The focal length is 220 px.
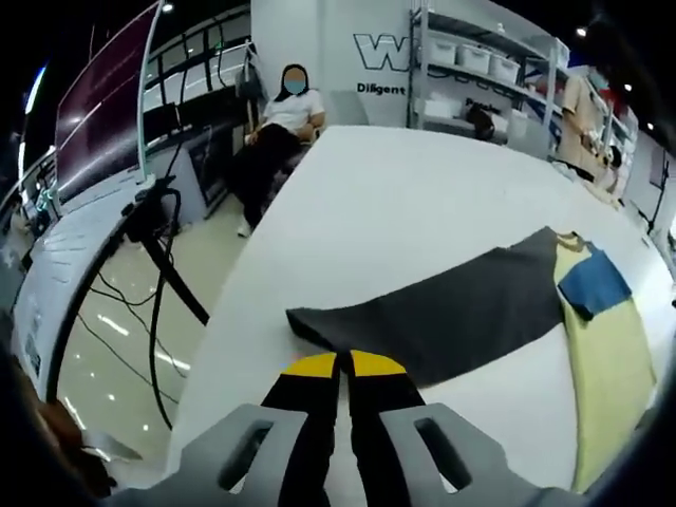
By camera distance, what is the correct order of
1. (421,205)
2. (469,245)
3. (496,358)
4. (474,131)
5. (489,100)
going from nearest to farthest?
1. (496,358)
2. (469,245)
3. (421,205)
4. (474,131)
5. (489,100)

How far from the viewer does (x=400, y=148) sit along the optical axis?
1.960ft

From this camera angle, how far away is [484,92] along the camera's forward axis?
1774mm

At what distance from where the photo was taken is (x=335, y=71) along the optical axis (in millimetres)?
1826

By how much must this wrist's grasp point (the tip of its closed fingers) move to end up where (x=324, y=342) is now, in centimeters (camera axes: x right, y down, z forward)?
(-1.4, 2.8, 6.1)

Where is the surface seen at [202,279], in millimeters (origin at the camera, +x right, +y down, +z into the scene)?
(-930, 171, 1260)

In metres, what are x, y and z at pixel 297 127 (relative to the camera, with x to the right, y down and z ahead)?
(-0.336, -0.914, 1.422)

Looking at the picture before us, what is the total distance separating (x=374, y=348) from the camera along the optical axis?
18.0 centimetres

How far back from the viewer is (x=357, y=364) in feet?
0.302

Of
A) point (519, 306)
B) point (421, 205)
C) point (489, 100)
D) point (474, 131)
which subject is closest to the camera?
point (519, 306)

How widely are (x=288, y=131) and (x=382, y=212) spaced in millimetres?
1331

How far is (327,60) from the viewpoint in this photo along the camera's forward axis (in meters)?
1.734

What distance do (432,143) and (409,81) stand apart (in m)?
1.974

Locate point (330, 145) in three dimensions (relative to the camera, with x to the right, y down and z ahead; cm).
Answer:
(-4.1, -33.0, 62.8)

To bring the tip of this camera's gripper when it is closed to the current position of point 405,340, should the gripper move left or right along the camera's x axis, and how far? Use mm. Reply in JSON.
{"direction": "right", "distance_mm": 57}

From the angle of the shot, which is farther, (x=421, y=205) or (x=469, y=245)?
(x=421, y=205)

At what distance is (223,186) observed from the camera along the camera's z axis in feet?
6.101

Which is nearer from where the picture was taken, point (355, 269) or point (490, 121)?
point (355, 269)

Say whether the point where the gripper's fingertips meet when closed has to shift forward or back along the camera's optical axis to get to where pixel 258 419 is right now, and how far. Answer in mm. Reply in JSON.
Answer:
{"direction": "back", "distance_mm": 75}

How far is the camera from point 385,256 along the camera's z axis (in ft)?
0.876

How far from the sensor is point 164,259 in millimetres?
361

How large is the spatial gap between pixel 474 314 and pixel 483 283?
45 millimetres

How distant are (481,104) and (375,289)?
297.1 cm

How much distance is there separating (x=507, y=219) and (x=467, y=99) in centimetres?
261.8

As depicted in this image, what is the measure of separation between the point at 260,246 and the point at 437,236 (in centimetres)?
24.3

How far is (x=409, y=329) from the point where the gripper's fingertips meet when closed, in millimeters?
95

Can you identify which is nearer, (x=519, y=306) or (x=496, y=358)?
(x=496, y=358)
